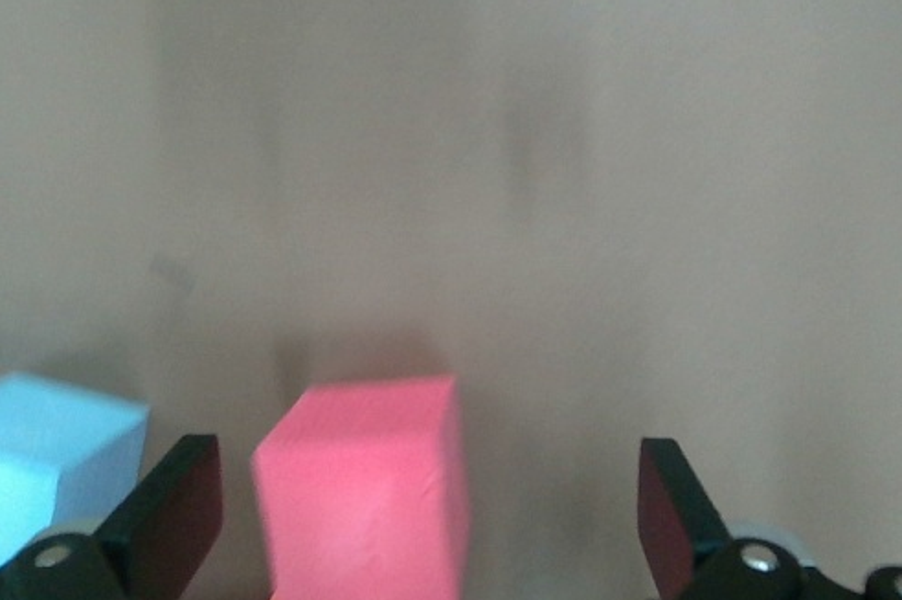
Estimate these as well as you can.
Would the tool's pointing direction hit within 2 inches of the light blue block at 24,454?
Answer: no
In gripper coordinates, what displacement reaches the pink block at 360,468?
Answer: left by 1.0 inches, down by 0.9 inches, forward by 2.1 inches
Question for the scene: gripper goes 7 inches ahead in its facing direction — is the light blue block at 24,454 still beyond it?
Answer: no
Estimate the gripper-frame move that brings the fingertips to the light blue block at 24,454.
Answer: left by 5.7 inches, down by 1.1 inches, forward by 3.0 inches
